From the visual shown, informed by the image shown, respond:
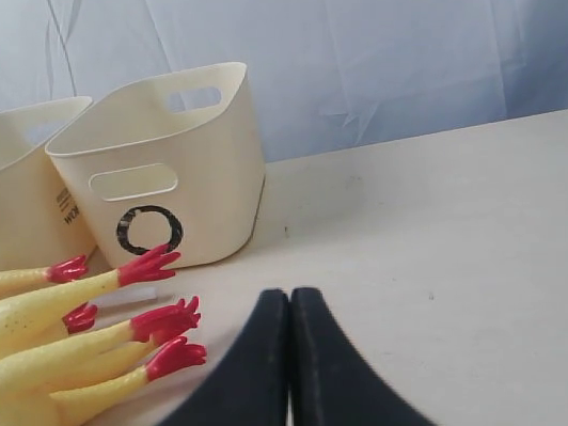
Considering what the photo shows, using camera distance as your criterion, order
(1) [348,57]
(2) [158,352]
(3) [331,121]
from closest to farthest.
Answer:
1. (2) [158,352]
2. (1) [348,57]
3. (3) [331,121]

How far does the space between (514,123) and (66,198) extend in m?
0.517

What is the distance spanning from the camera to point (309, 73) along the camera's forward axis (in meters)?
0.775

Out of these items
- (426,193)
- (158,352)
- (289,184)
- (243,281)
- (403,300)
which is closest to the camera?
(158,352)

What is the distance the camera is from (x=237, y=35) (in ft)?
2.485

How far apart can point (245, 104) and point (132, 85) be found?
19.1cm

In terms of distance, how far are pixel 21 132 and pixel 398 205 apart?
1.644 feet

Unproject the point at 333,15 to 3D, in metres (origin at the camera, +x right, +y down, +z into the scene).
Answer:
(0.070, -0.277, 0.725)

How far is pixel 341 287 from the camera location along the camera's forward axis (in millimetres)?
444

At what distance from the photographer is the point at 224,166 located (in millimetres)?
490

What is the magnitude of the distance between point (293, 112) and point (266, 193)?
0.235 metres

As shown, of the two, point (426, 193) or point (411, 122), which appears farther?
point (411, 122)

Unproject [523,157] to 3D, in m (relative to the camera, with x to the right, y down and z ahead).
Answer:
(0.255, -0.059, 0.559)

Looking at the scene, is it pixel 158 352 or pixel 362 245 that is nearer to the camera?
pixel 158 352

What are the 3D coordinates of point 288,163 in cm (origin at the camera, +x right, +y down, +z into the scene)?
(0.6, -6.4, 68.2)

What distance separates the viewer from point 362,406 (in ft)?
0.239

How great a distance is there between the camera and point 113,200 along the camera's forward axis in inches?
19.20

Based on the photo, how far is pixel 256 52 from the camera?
2.520 ft

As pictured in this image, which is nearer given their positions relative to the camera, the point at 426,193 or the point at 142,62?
the point at 426,193

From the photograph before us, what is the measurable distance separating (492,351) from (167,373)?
0.726ft

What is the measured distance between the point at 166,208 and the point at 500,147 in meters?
0.373

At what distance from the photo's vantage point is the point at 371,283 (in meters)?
0.440

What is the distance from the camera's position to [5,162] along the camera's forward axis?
0.700 meters
